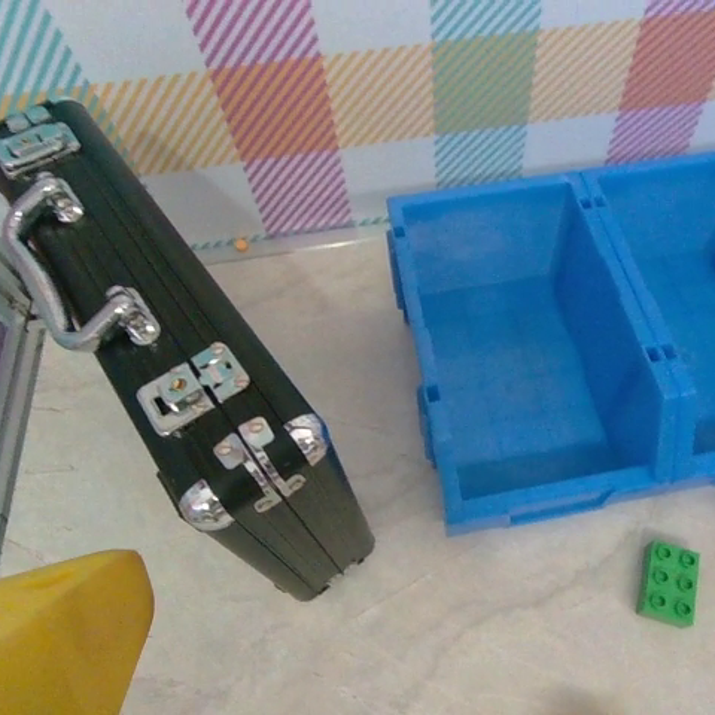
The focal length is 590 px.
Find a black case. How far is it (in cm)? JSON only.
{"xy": [252, 475], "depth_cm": 22.8}
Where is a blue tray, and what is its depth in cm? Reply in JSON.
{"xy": [642, 328], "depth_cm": 38.0}
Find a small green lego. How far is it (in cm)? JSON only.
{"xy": [669, 581], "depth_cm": 38.7}
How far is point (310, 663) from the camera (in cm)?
38.2
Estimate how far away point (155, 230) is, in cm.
29.3
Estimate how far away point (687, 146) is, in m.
0.60
